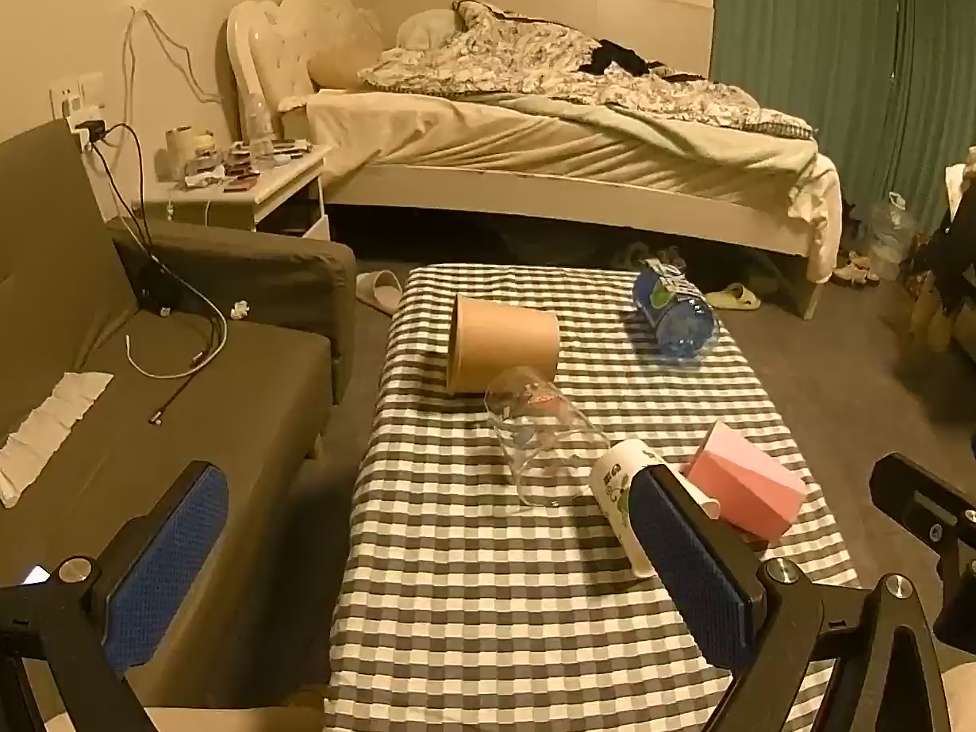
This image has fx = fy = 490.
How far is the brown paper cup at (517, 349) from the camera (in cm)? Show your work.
True span ≈ 9.1 cm
Edges: (450, 343), (557, 354)
Span in pixels = √((557 − 450)² + (354 − 343)²) = 108 px
Distance = focal length × true span / span in pixels = 490 × 9.1 / 108 = 41.3 cm
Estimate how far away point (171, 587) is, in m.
0.080
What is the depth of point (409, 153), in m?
1.463
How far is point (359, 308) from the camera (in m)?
1.503
